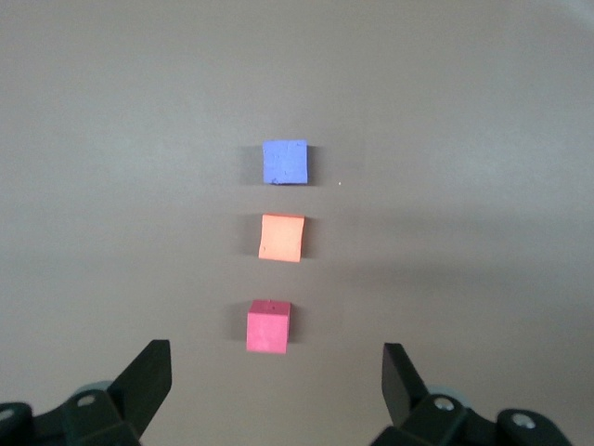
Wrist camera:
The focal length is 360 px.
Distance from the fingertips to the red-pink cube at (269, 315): 37.3 cm.
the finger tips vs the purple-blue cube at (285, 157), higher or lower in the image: Lower.
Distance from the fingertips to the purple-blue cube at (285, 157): 36.9 cm.
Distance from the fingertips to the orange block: 35.6 cm.
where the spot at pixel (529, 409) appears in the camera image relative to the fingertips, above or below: Below.
